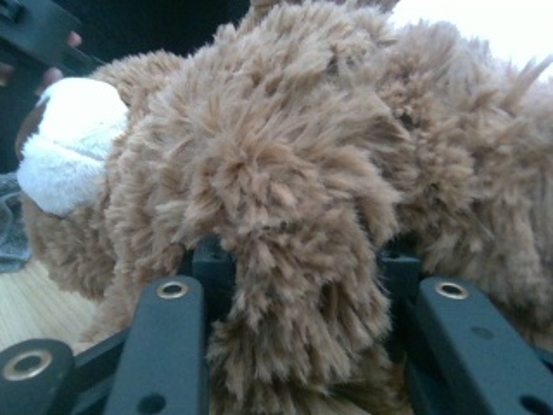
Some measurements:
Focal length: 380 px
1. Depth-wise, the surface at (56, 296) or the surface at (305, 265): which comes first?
The surface at (305, 265).
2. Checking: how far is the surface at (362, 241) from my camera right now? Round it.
About 3 inches.
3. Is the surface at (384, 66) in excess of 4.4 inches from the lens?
No.
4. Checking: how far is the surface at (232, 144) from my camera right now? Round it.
About 3 inches.
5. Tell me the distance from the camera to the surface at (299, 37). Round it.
About 3 inches.
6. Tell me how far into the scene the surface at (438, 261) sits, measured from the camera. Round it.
About 3 inches.
